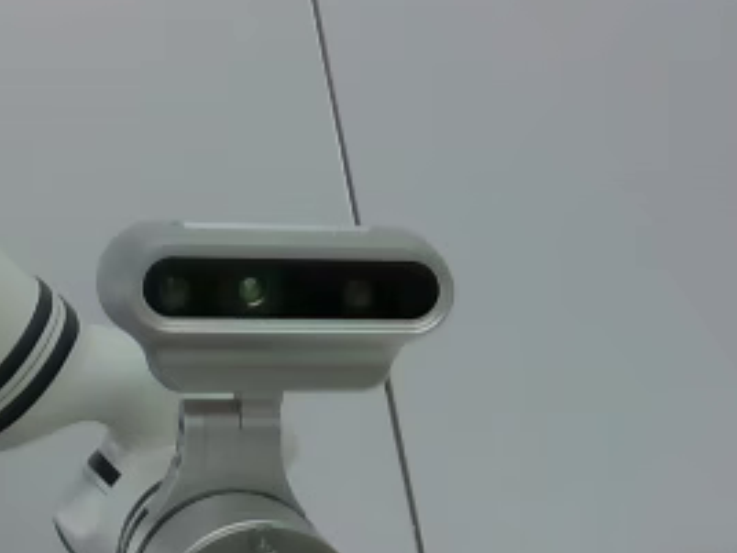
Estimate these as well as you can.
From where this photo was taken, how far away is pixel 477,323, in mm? I'd say 871 mm.
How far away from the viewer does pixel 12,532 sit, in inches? Estimated at 33.5 in.
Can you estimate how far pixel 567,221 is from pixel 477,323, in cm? That's roughly 7.1 cm.
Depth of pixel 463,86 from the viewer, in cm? That's 86.8 cm.
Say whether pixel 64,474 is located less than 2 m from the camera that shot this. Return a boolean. true
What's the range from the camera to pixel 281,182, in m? It's roughly 0.860 m from the lens.
